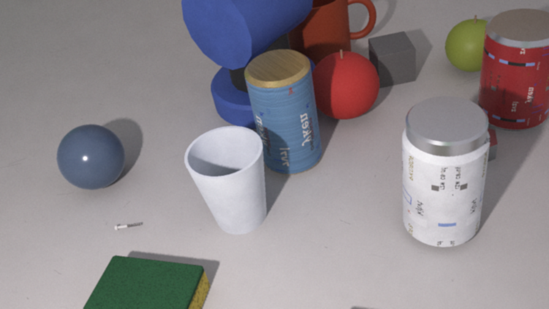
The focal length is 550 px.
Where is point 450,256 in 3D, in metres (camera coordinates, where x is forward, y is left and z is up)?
(0.487, -0.155, -0.090)

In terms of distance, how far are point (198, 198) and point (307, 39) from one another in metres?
0.264

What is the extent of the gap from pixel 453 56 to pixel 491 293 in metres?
0.319

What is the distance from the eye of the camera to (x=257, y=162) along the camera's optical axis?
1.618 feet

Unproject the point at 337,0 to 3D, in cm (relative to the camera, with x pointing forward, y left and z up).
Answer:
(69.3, -7.9, 19.4)

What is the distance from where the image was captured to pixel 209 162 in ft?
1.786

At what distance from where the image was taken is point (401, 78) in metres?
0.687

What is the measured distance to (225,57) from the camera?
2.045ft

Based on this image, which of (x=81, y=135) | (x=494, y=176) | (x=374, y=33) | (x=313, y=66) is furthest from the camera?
(x=374, y=33)

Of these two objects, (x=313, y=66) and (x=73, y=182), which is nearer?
(x=73, y=182)

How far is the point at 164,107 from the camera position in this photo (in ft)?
2.416

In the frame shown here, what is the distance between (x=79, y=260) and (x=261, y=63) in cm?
26.9

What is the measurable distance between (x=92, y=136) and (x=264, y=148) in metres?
0.185

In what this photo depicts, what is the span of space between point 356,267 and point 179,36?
537 mm

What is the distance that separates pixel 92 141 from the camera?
0.587 meters

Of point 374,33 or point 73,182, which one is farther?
point 374,33

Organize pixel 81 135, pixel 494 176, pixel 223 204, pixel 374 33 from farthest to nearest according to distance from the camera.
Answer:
pixel 374 33, pixel 81 135, pixel 494 176, pixel 223 204

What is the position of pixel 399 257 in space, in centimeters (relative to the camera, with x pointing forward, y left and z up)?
(49.5, -11.2, -9.2)

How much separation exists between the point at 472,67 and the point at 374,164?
18.8cm

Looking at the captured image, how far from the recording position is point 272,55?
1.823 ft

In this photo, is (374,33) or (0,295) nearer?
(0,295)

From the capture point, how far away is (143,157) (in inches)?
26.06

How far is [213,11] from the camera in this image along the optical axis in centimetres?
58.7
